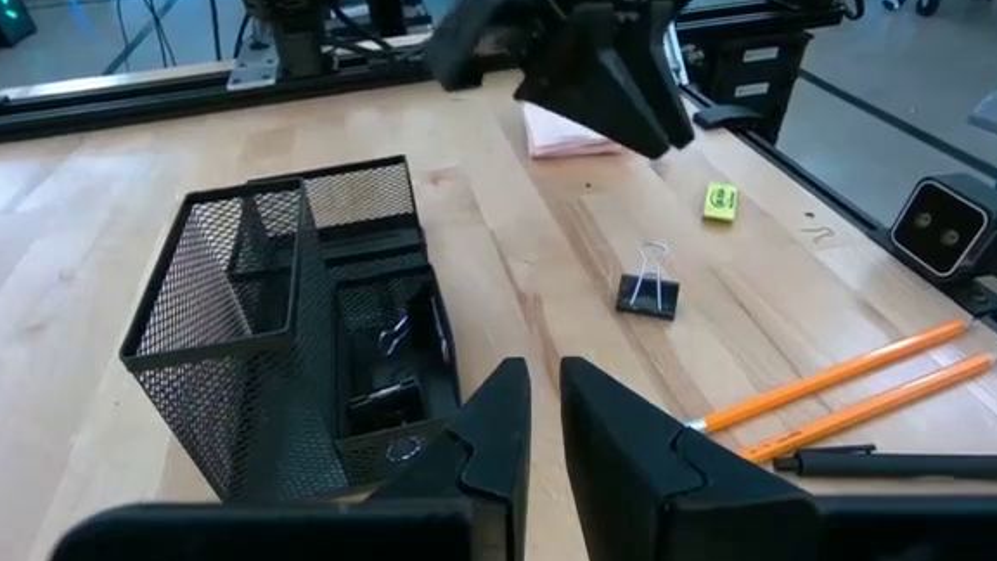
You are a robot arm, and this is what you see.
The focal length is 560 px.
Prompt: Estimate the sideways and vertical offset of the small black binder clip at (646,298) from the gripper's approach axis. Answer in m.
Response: In the gripper frame, pointing the fingers straight at the small black binder clip at (646,298) calls for a shift of 0.080 meters to the right and 0.066 meters down.

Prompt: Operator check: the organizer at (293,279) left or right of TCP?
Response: Confirmed: left.

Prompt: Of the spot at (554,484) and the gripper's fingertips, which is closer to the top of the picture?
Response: The gripper's fingertips are closer to the top edge than the spot at (554,484).

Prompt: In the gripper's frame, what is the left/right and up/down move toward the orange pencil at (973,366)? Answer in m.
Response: Aligning the claw with the orange pencil at (973,366) in the tool frame takes 0.228 meters to the right and 0.078 meters down.

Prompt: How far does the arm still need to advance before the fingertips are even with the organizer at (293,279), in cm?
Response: 10.0 centimeters from the fingertips.

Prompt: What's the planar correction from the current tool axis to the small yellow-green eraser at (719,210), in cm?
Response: You'd move 14.8 centimeters to the right and 3.2 centimeters down.

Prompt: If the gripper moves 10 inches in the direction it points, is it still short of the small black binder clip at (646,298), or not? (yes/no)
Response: No.

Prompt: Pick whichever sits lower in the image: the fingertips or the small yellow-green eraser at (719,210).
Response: The fingertips are lower in the image.

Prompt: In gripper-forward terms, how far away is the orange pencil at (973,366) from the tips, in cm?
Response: 14.5 centimeters along the approach axis.

